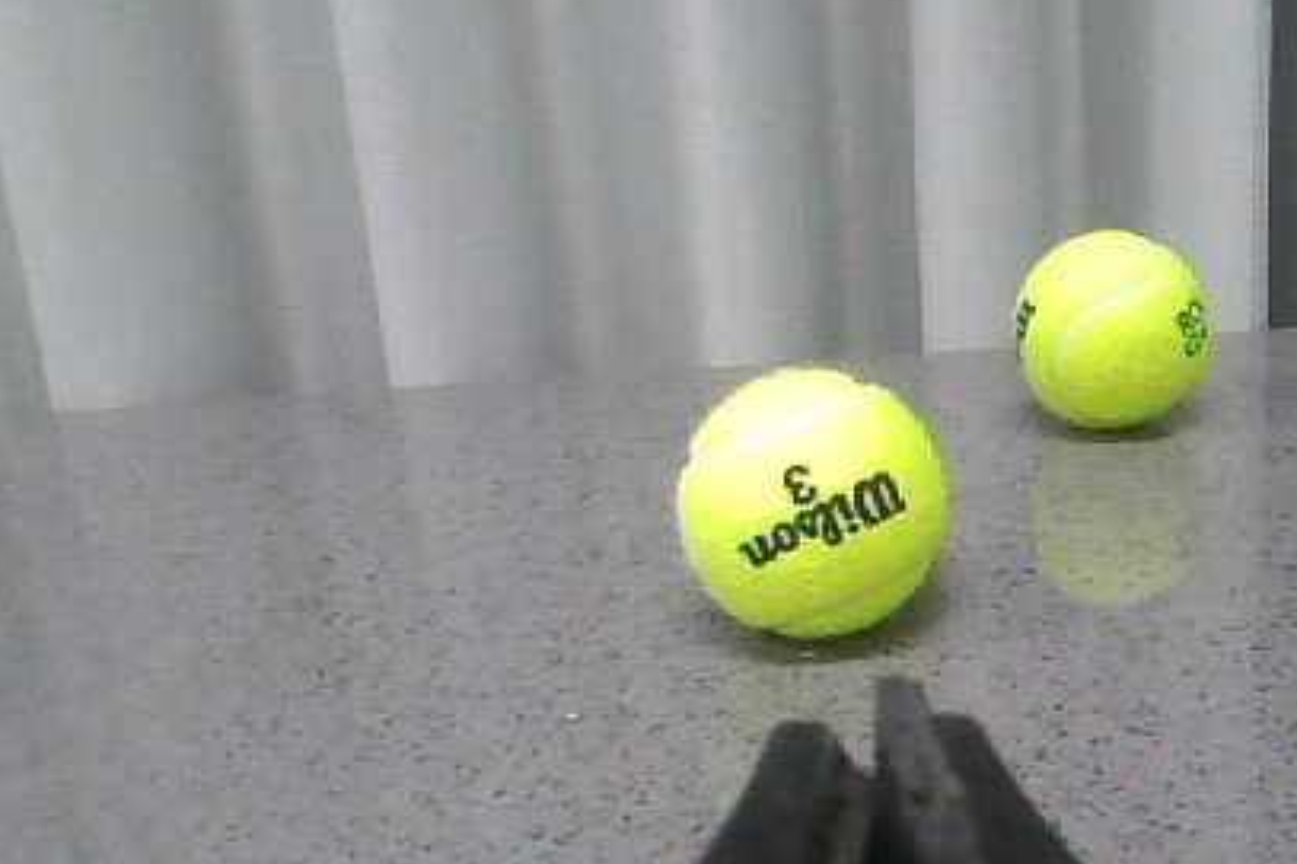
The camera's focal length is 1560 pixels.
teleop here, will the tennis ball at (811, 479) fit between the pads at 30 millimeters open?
No.

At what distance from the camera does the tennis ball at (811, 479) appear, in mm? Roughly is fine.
About 365 millimeters.

